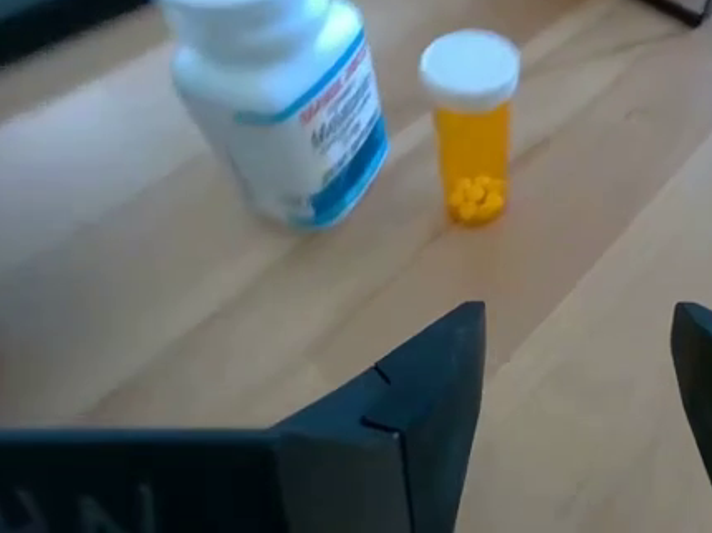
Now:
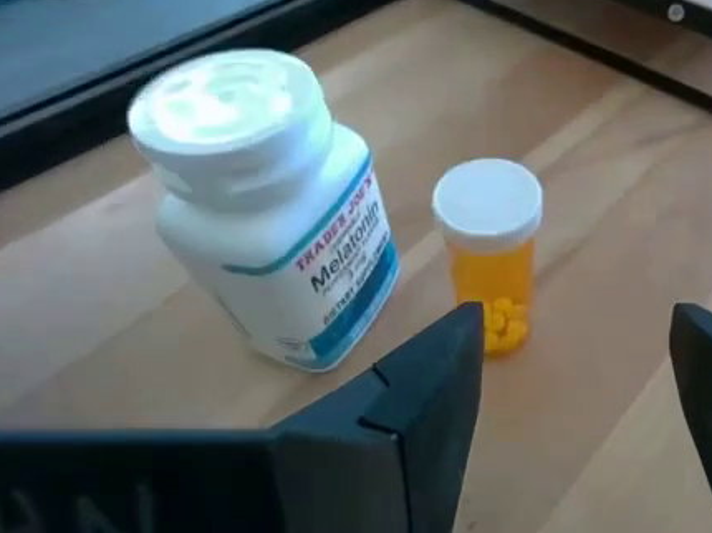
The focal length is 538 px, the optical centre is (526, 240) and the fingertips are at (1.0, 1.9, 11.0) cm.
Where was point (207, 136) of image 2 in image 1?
out of view
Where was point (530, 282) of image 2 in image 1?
[506, 159]
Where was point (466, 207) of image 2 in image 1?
[450, 67]
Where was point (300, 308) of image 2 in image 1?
[301, 163]
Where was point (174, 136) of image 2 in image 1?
out of view
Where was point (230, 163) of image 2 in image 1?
[242, 15]
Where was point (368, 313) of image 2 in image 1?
[361, 182]
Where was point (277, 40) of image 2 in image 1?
out of view
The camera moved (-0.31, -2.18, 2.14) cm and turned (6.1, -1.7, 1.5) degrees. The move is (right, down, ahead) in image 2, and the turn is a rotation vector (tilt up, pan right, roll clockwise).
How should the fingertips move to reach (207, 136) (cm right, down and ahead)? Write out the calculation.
Same point in image 1: out of view, so can't triangulate
Estimated depth: about 11.1 cm
Right of the camera = (x - centre x) * depth / focal length = (207 - 526) * 11.1 / 538 = -6.6 cm
Down from the camera = (y - centre y) * depth / focal length = (136 - 240) * 11.1 / 538 = -2.1 cm
Offset = (right, down, depth) - fingertips = (-6.6, -2.1, 11.1) - (1.0, 1.9, 11.0) = (-7.6, -4.0, 0.1) cm
Between the fingers? no
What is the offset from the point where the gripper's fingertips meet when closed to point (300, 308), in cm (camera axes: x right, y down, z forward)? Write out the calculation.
Same point in image 1: (301, 163)
Lens distortion: small
Without the rotation = (301, 163) rotated by (-6.1, 1.7, -1.5) degrees = (320, 227)
Parallax in y = 227 - 308 = -81 px
Pixels from centre = 227 - 240 = -13 px
Depth = (focal length * move down - pixels from centre * move ahead) / parallax = (538 * (-2.18) - (-13) * 2.14) / (-81) = (-1172.84 - (-27.82)) / (-81) = -1145.02 / (-81) = 14.1 cm
Right of the camera = (x - centre x) * depth / focal length = (300 - 526) * 14.1 / 538 = -5.9 cm
Down from the camera = (y - centre y) * depth / focal length = (308 - 240) * 14.1 / 538 = 1.8 cm
Offset = (right, down, depth) - fingertips = (-5.9, 1.8, 14.1) - (1.0, 1.9, 11.0) = (-6.9, -0.1, 3.1) cm
Between the fingers? no
